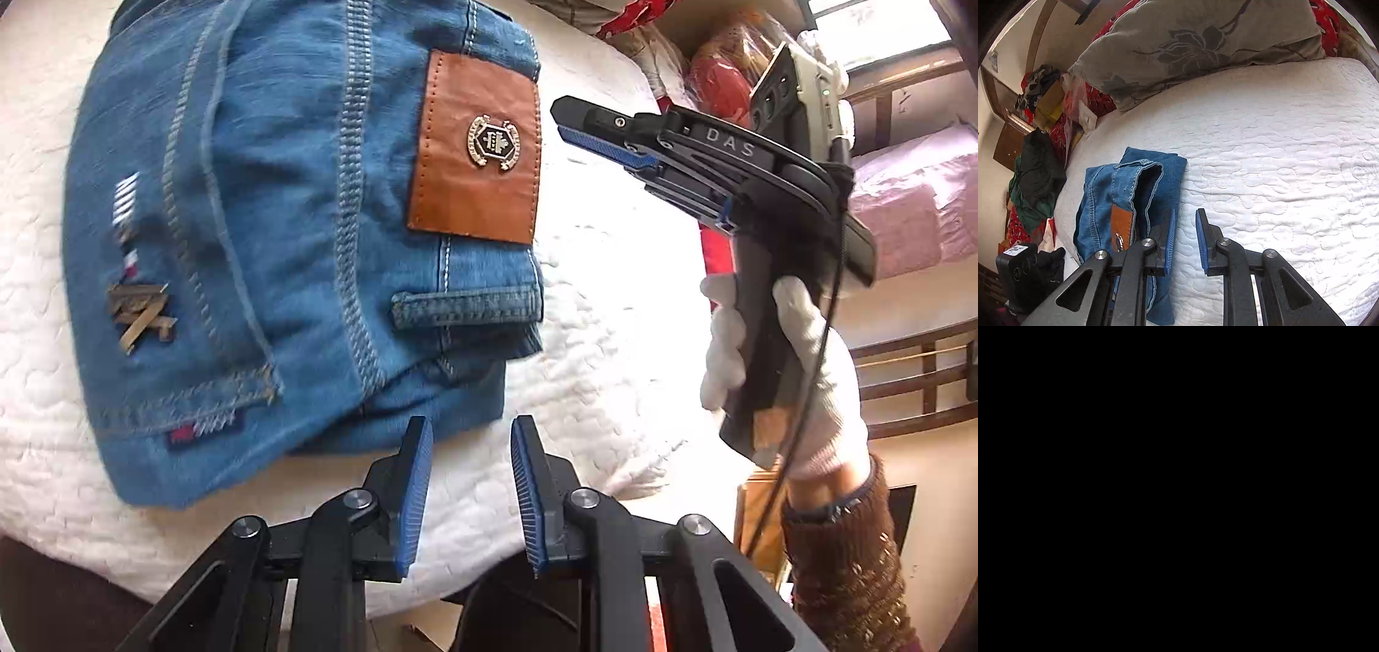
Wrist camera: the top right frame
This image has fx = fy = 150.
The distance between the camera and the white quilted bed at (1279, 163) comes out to 148 millimetres.
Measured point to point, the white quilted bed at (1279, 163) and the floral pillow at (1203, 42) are 253 millimetres apart.
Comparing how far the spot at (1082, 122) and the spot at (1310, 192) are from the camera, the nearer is the spot at (1310, 192).
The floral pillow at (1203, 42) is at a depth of 214 millimetres.
